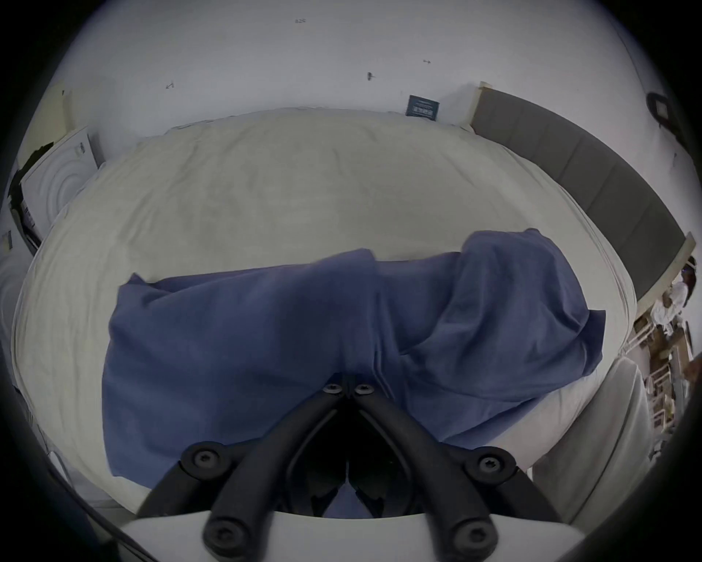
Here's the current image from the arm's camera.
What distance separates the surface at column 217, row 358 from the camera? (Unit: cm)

Close to 10.4 centimeters.

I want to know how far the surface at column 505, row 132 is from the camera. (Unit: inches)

That's 23.3 inches.

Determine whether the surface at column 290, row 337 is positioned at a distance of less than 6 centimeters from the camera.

nope

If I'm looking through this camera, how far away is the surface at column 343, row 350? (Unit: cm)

I'd say 11.6 centimeters.

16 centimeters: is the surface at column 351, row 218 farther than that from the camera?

yep

